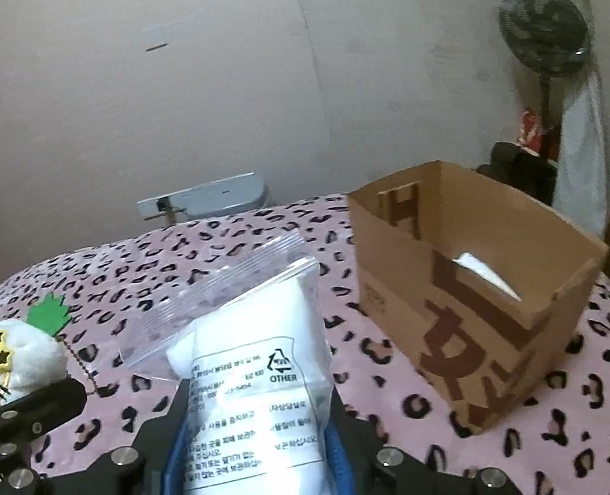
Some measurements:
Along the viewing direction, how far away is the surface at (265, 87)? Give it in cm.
121.7
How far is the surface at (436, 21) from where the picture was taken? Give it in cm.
110.0
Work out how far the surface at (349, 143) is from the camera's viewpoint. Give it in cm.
134.5
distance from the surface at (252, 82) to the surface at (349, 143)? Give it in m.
0.431
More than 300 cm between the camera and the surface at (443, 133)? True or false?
False.
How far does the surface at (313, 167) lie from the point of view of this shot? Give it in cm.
138.6
